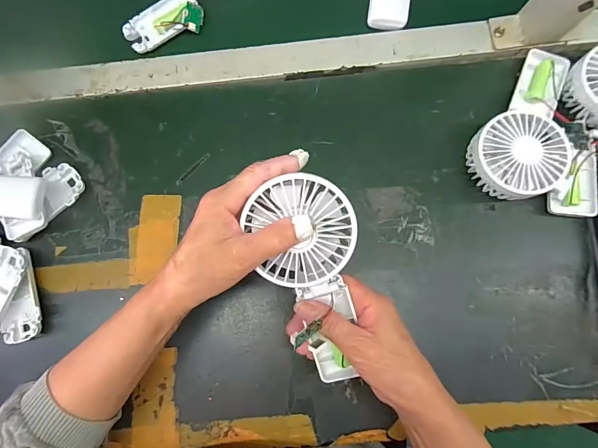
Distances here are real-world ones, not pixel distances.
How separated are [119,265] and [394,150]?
13.02 inches

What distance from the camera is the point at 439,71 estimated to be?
1.424 ft

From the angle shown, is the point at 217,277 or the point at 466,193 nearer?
the point at 217,277

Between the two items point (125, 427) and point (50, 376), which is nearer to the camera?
point (50, 376)

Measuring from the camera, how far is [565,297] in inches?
15.79

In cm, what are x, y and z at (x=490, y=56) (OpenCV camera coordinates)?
(22.2, -19.7, 44.8)

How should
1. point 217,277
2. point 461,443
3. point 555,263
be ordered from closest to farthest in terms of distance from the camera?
point 217,277 → point 461,443 → point 555,263

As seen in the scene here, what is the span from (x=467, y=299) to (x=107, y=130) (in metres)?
0.44

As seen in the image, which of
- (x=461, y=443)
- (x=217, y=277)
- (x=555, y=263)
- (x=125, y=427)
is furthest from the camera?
(x=555, y=263)

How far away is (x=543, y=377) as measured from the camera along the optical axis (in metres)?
0.38

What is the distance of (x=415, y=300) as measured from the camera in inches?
15.46

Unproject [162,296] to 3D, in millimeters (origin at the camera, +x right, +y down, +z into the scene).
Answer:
(-99, 53, 252)

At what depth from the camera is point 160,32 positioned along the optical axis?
1.387 feet

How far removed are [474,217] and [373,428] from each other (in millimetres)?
244

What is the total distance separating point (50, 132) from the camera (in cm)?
39.6

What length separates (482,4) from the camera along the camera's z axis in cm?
54.6

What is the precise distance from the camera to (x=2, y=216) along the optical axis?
0.36 m

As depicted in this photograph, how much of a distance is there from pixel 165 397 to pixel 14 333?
0.567ft

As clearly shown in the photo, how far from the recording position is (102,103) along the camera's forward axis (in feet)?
1.33

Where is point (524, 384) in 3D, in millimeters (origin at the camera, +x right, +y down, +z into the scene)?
(221, 158, 380)

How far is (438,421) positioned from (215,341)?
21.3 centimetres

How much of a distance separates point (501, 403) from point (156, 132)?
1.512 ft

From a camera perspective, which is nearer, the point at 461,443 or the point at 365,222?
the point at 461,443
